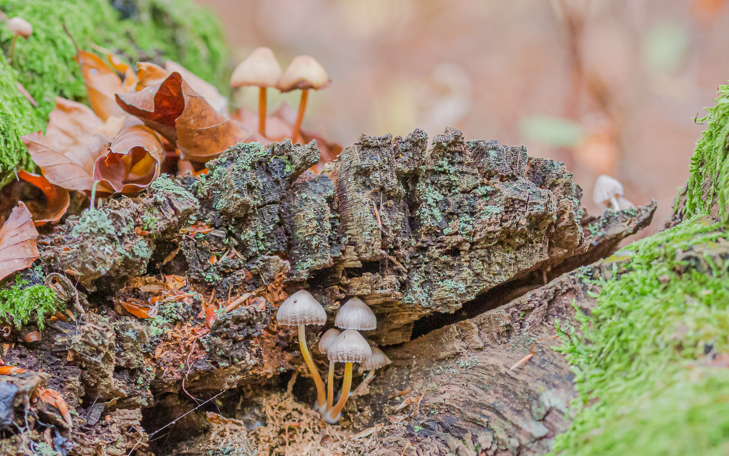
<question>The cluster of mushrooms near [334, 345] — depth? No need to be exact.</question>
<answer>18cm</answer>
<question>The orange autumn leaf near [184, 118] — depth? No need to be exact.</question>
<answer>19cm</answer>
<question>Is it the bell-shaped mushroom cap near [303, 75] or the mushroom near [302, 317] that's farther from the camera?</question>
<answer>the bell-shaped mushroom cap</answer>
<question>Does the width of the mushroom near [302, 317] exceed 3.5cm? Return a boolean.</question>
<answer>false</answer>
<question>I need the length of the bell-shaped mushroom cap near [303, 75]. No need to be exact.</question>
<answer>2cm</answer>
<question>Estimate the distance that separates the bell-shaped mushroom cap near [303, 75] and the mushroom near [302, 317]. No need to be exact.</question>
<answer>11cm</answer>
